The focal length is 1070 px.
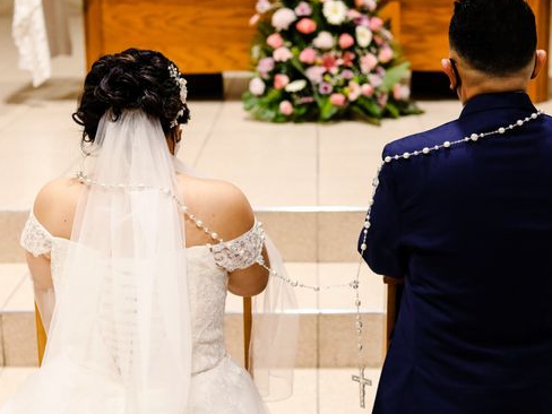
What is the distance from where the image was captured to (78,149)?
4960 mm

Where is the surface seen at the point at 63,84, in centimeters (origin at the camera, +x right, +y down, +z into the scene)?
(-128, -74, 653)

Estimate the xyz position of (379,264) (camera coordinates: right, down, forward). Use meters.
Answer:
(0.19, 0.10, 1.94)

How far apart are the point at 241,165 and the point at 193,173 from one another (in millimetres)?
2201

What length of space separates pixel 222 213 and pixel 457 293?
0.61 meters

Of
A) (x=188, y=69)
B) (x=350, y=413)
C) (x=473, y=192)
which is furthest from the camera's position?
(x=188, y=69)

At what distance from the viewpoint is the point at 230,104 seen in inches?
235

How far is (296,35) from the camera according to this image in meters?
5.32

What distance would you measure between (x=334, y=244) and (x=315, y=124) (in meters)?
1.59

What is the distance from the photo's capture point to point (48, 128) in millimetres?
5403

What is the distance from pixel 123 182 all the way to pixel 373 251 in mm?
629

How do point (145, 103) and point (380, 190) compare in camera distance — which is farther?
point (145, 103)

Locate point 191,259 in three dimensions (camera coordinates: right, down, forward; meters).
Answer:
(-0.18, 0.11, 2.28)

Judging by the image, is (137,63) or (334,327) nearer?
(137,63)

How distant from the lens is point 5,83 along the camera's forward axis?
6616 mm

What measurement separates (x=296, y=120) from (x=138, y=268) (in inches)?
132

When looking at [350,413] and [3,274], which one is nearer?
[350,413]

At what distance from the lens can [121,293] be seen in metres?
2.26

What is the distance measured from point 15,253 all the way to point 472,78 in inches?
102

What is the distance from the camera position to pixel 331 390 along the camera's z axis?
11.2ft

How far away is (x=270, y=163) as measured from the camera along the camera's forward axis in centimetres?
466

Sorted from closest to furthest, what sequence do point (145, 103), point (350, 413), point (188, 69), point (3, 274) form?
point (145, 103)
point (350, 413)
point (3, 274)
point (188, 69)

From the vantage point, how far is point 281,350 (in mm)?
2777
